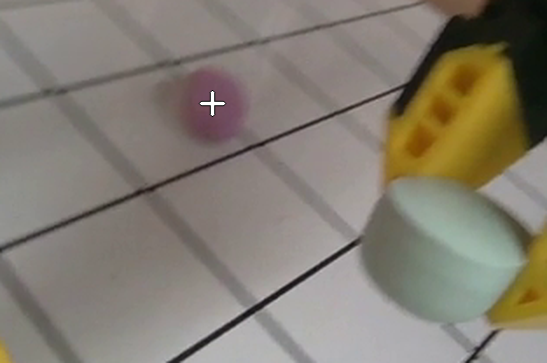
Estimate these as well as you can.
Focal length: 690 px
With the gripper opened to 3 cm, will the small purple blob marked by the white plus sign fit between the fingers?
no

